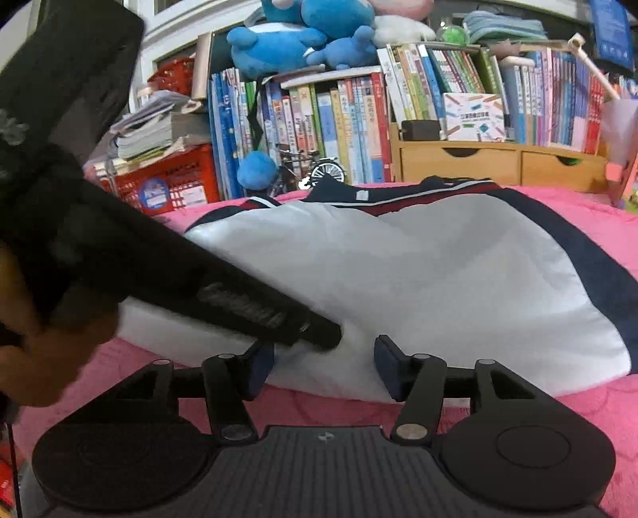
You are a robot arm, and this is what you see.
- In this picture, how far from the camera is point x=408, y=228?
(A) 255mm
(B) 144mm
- (A) 255mm
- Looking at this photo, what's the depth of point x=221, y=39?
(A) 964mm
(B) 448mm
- (B) 448mm
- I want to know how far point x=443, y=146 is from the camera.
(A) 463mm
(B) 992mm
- (A) 463mm
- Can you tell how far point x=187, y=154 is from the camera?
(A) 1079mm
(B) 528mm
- (B) 528mm
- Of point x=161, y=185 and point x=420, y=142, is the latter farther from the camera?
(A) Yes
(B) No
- (B) No
